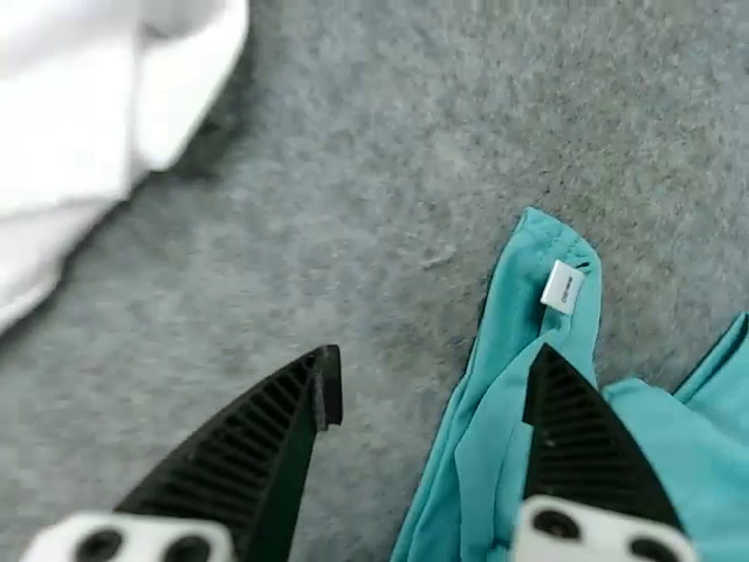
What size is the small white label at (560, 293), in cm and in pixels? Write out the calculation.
Physical span ≈ 1.5 cm
Edges: (555, 309), (570, 266)
Apparent span = sqrt((570 - 555)^2 + (309 - 266)^2) = 46 px
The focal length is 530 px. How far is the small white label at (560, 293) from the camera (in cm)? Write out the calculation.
Depth = focal length * physical span / apparent span = 530 * 1.5 / 46 = 17.3 cm
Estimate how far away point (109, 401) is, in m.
0.162
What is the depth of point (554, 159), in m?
0.179
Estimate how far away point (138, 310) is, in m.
0.160
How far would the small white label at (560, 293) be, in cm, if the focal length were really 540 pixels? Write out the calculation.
Depth = focal length * physical span / apparent span = 540 * 1.5 / 46 = 17.6 cm
